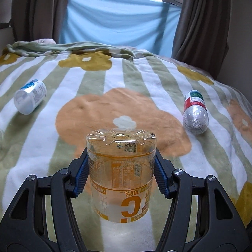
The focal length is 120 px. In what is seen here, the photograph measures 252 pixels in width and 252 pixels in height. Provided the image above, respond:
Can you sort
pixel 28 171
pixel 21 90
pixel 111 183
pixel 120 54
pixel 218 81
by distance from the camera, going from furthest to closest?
pixel 218 81 > pixel 120 54 > pixel 21 90 > pixel 28 171 > pixel 111 183

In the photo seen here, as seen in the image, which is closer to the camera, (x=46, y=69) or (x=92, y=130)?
(x=92, y=130)

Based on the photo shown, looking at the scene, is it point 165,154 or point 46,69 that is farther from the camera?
point 46,69

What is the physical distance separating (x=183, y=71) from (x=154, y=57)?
18.6 centimetres

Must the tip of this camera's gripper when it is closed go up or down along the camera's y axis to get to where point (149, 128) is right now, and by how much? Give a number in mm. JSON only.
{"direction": "up", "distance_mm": 23}

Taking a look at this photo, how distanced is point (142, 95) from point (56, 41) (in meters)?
0.987

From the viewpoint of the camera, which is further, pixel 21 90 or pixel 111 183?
pixel 21 90

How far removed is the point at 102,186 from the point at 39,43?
2.718 ft

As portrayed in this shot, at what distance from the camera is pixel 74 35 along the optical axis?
2.578 ft

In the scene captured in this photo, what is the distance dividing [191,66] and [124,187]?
1.163 metres

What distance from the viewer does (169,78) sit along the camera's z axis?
43.2 centimetres

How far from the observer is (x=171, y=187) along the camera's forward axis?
2.67 inches

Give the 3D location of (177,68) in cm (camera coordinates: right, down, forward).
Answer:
(26.1, -28.0, 51.0)

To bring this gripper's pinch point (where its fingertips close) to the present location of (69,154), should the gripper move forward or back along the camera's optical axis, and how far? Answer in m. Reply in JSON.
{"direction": "forward", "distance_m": 0.033}

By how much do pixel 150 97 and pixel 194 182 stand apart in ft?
0.957

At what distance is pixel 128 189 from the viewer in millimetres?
78

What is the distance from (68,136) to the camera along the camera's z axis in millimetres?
189

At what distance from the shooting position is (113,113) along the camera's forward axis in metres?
0.259

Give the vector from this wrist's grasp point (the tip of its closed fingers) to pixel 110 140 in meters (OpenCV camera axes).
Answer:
(-0.006, -0.018, -0.053)

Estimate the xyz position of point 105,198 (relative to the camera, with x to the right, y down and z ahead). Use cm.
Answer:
(-1.6, 5.9, 8.2)

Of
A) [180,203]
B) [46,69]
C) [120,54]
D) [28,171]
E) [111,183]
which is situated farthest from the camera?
[120,54]

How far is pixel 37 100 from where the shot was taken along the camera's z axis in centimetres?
20.6

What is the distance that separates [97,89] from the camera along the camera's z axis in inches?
12.67

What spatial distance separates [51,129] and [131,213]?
193 millimetres

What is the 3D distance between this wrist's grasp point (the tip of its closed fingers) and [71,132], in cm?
11.3

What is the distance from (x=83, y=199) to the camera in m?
0.126

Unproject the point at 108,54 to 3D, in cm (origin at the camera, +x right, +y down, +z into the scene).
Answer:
(-8.7, -35.6, 52.1)
